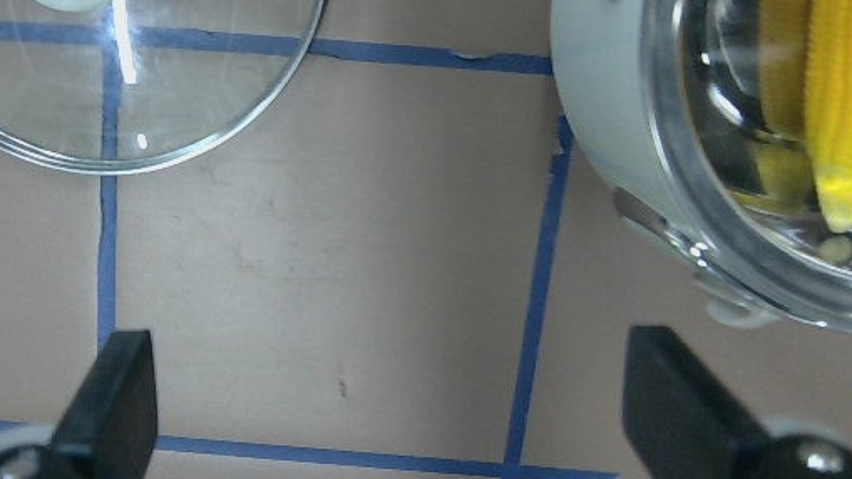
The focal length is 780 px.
For the fingers to line up with the corn near <829, 66>, the hand should shift 19.1 cm right.
In the wrist camera image, the vertical offset of the corn near <829, 66> from the gripper's pointing line is 4.2 cm up.
In the pointing direction, the distance still to close between the jaws and the corn near <829, 66> is 18.2 cm.
